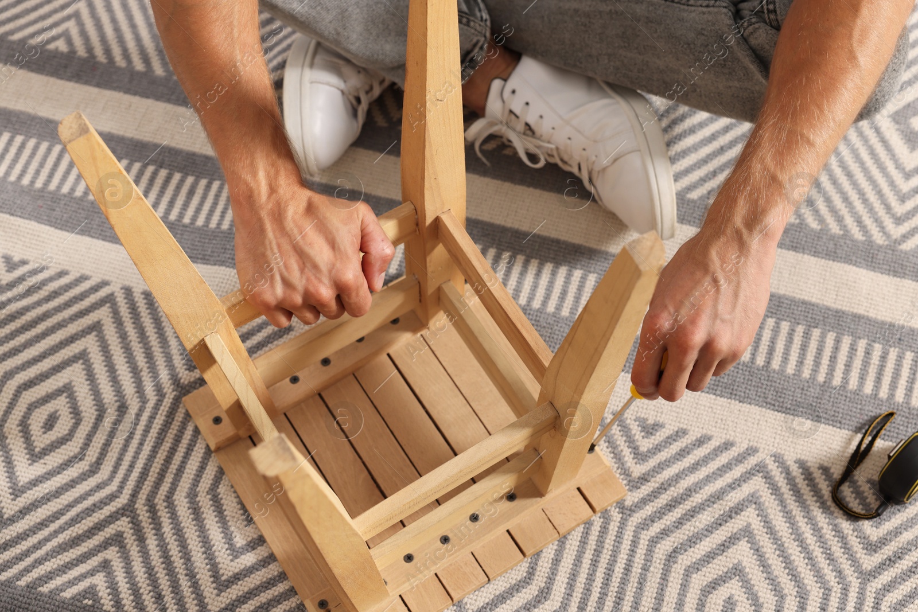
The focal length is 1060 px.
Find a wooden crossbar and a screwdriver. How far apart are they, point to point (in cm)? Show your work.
Wooden crossbar: pixel (457, 470), depth ≈ 95.5 cm
Screwdriver: pixel (625, 405), depth ≈ 111.5 cm
Offset in the image plane ≈ 18.2 cm
Depth offset = 111.5 - 95.5 = 16.0 cm
Distance = √(offset in the image plane² + depth offset²) = √(18.2² + 16.0²) = 24.2 cm
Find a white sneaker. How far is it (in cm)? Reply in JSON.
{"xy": [585, 139], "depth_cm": 135.5}
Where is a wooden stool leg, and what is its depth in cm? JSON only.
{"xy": [595, 359], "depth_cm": 86.8}
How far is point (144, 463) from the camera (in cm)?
127.2
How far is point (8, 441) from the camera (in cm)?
128.6
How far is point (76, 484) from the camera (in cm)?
126.0
